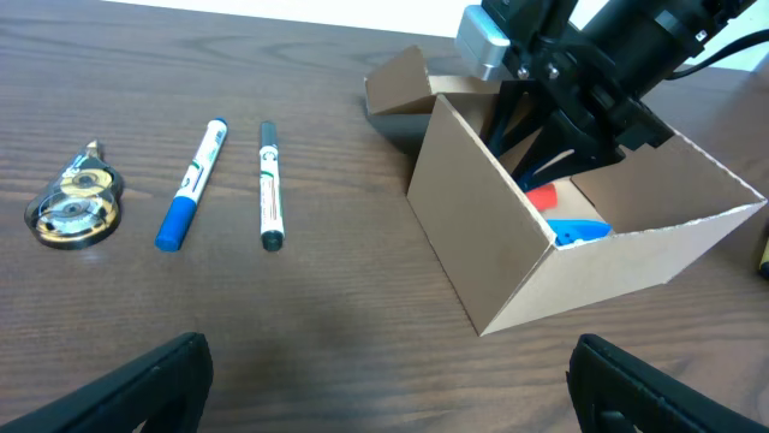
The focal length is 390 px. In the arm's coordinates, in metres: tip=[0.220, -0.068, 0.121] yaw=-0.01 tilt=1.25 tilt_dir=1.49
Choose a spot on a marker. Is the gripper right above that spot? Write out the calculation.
Marker: pixel (183, 208)
Going straight down, the gripper lands: below the image
Error right in the image ≈ -0.117 m
Error up in the image ≈ 0.149 m
Image right, in the arm's axes = (cos(yaw), sin(yaw)) = (cos(-0.01), sin(-0.01)) = (1.000, -0.010)
Image up, in the arm's axes = (-sin(yaw), cos(yaw)) = (0.010, 1.000)
Move = error right * image right + error up * image up = -0.117 * (1.000, -0.010) + 0.149 * (0.010, 1.000) = (-0.116, 0.150) m
Goal = tip + move = (0.220, -0.068) + (-0.116, 0.150) = (0.104, 0.082) m
Distance to move = sqrt((-0.116)^2 + 0.150^2) = 0.190 m
Lined up (within 0.02 m)? 0.190 >= 0.02, so no
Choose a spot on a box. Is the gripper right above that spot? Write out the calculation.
Box: pixel (671, 200)
Going straight down, the gripper lands: below the image
Error right in the image ≈ 0.249 m
Error up in the image ≈ 0.189 m
Image right, in the arm's axes = (cos(yaw), sin(yaw)) = (cos(-0.01), sin(-0.01)) = (1.000, -0.010)
Image up, in the arm's axes = (-sin(yaw), cos(yaw)) = (0.010, 1.000)
Move = error right * image right + error up * image up = 0.249 * (1.000, -0.010) + 0.189 * (0.010, 1.000) = (0.251, 0.187) m
Goal = tip + move = (0.220, -0.068) + (0.251, 0.187) = (0.471, 0.119) m
Distance to move = sqrt(0.251^2 + 0.187^2) = 0.313 m
Lined up (within 0.02 m)? 0.313 >= 0.02, so no
